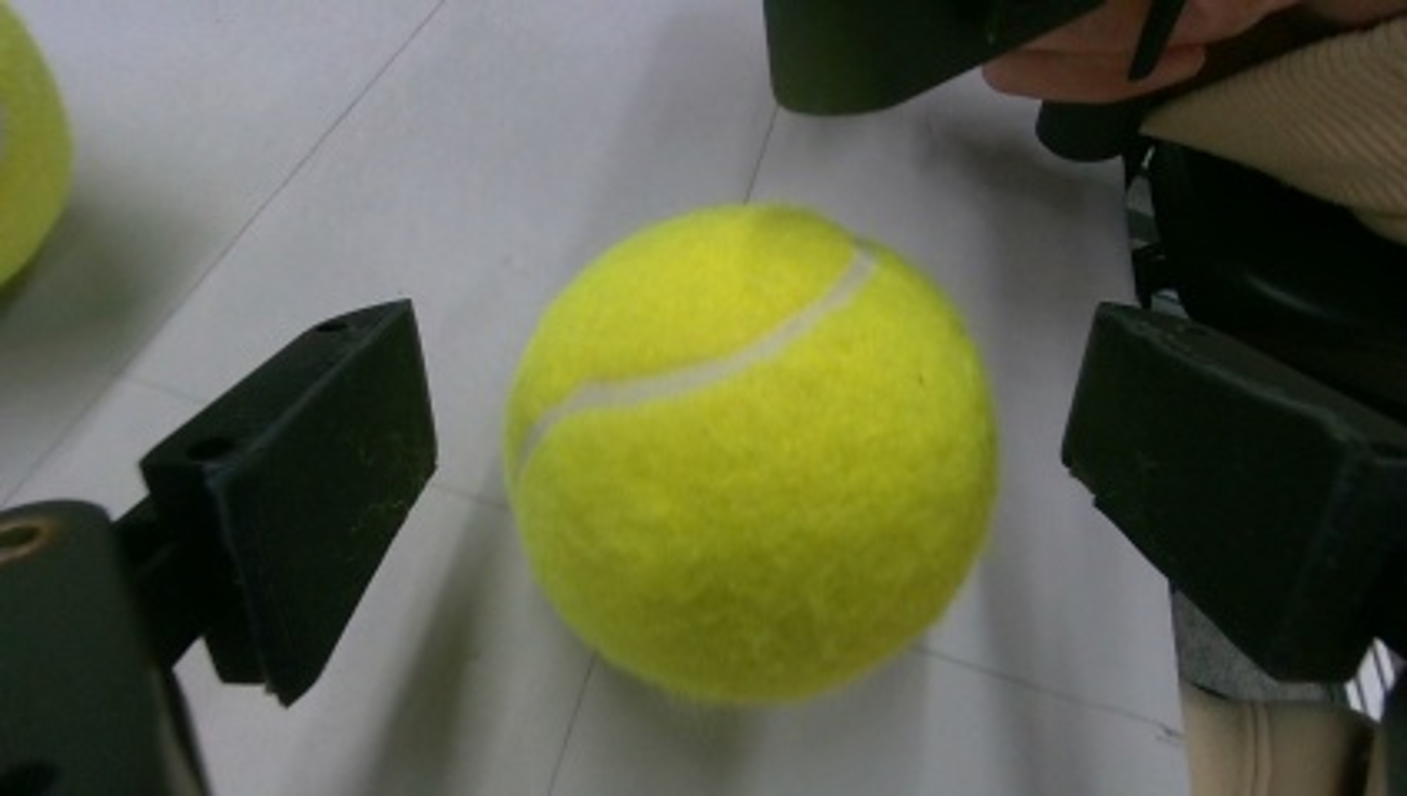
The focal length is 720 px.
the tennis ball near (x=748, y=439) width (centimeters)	6
